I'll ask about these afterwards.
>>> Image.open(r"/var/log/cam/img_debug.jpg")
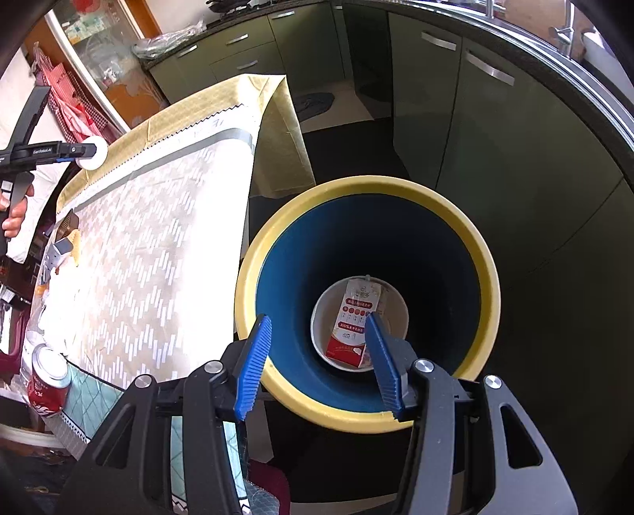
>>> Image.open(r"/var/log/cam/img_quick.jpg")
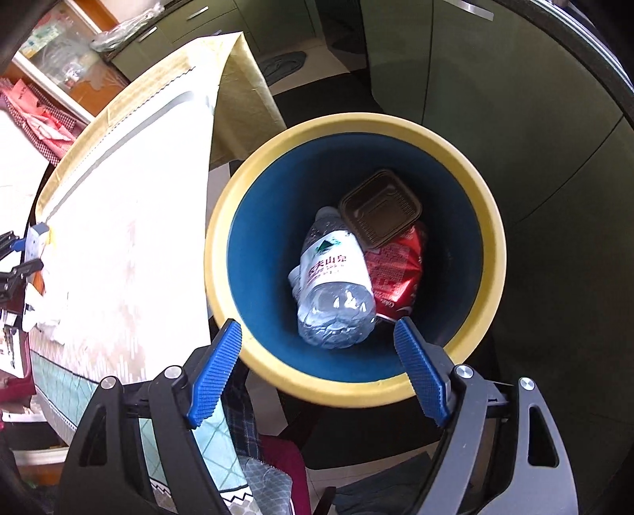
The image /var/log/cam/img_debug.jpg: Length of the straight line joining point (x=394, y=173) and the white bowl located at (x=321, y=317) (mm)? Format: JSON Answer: {"answer_mm": 917}
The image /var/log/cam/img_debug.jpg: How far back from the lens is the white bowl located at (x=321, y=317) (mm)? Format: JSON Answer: {"answer_mm": 332}
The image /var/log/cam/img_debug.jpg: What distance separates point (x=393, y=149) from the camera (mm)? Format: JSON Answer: {"answer_mm": 1096}
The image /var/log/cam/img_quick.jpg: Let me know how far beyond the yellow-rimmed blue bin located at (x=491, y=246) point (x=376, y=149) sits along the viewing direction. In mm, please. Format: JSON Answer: {"answer_mm": 66}
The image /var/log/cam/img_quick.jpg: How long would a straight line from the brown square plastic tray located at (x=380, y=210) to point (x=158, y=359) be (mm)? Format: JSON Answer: {"answer_mm": 228}
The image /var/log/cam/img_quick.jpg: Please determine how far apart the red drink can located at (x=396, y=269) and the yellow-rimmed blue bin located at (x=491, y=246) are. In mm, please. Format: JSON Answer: {"answer_mm": 107}
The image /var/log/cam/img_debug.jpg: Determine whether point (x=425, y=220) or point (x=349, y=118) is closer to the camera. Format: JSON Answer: {"answer": "point (x=425, y=220)"}
